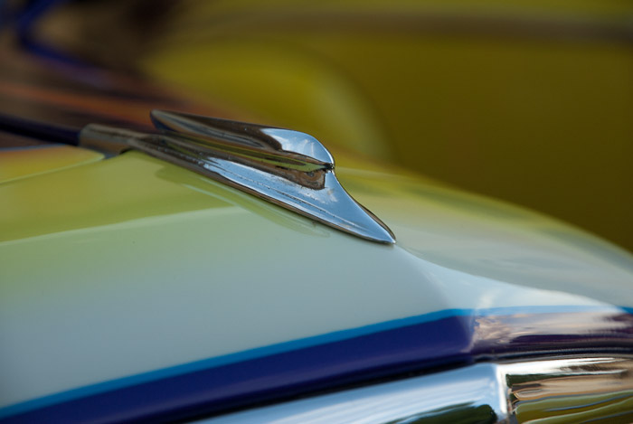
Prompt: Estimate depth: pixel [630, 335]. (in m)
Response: 0.861 m.

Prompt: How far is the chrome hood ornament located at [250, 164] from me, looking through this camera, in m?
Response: 0.921 m.

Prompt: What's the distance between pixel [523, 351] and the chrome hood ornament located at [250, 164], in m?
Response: 0.290 m.

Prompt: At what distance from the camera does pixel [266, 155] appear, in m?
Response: 0.919 m.

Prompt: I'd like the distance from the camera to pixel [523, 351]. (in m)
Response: 0.816 m.

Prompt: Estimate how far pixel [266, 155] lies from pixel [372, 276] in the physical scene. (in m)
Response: 0.166 m.

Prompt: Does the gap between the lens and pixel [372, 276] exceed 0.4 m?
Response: Yes.

